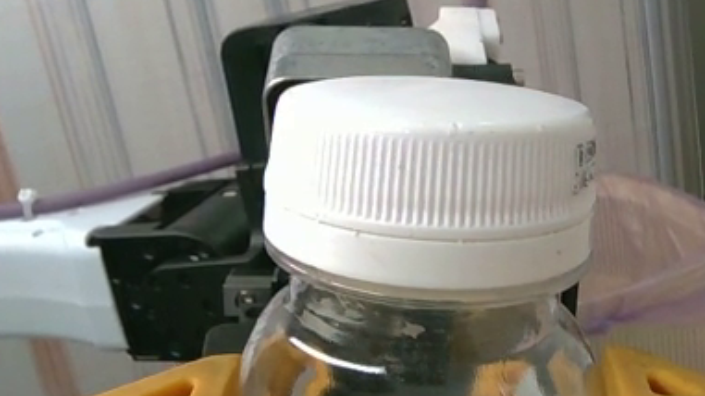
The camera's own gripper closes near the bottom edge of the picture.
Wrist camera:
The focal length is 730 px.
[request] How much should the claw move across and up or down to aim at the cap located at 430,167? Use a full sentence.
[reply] In its own frame, the gripper should go toward the cap located at 430,167 by 0.1 cm right and 3.6 cm up.
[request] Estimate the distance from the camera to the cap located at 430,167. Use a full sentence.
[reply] The camera sees the cap located at 430,167 at a depth of 7.4 cm.
